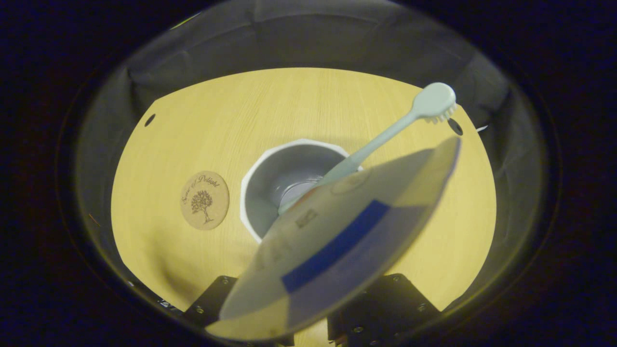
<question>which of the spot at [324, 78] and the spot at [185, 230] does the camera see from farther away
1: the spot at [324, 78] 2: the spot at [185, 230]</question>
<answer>1</answer>
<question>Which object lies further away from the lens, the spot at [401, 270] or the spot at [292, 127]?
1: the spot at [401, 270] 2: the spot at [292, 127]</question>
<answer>2</answer>
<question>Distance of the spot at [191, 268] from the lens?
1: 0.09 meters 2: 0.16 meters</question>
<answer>2</answer>
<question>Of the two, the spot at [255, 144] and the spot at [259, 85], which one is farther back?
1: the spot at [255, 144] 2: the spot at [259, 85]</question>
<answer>2</answer>
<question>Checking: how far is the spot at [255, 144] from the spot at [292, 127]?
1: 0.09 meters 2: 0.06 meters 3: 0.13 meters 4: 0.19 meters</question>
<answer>2</answer>
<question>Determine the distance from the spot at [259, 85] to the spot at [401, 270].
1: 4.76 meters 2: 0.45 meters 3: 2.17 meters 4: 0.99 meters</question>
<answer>2</answer>
